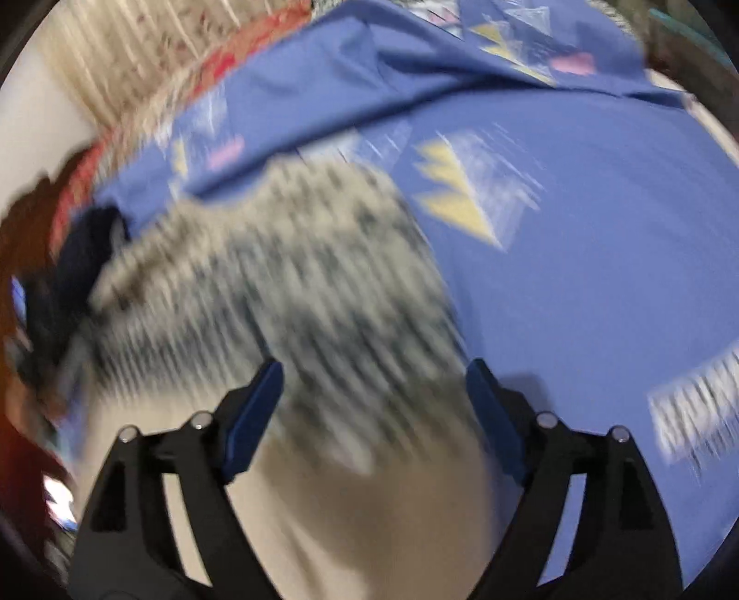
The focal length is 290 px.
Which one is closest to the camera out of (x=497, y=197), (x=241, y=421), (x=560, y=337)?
(x=241, y=421)

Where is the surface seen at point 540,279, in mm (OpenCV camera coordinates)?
(105, -8, 158)

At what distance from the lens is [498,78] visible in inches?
10.21

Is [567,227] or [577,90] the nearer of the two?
[567,227]

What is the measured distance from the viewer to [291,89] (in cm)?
31.4

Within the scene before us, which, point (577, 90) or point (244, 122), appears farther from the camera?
point (244, 122)

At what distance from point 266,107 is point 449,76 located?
0.838 feet

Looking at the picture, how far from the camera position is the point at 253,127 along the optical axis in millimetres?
337

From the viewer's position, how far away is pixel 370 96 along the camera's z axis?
0.951ft

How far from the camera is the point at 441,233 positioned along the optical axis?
202mm

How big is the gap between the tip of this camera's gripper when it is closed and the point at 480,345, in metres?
0.07

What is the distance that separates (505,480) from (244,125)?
0.49m

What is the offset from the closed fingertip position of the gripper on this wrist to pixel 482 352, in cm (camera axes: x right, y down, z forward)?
(6.2, -0.2, 2.3)

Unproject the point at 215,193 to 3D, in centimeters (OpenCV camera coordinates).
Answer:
(-24.8, -15.6, 37.7)

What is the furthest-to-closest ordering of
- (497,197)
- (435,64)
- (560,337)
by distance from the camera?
(435,64), (497,197), (560,337)

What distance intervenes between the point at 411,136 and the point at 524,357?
247 mm

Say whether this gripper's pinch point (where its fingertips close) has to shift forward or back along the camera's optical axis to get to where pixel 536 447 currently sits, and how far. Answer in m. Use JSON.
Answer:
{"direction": "back", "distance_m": 0.068}

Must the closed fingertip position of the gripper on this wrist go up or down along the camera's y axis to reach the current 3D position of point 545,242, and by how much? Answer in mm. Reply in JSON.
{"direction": "up", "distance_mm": 71}

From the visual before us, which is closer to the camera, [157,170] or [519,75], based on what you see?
[519,75]

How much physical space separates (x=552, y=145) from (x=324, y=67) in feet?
0.99

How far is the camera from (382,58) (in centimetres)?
27.1

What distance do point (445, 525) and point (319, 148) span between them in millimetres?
393

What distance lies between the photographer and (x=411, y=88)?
28.1cm

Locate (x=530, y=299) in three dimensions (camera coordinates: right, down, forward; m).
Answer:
(0.095, 0.004, 0.155)

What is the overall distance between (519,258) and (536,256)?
1.2 cm

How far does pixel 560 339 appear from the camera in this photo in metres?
0.14

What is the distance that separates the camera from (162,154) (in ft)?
1.30
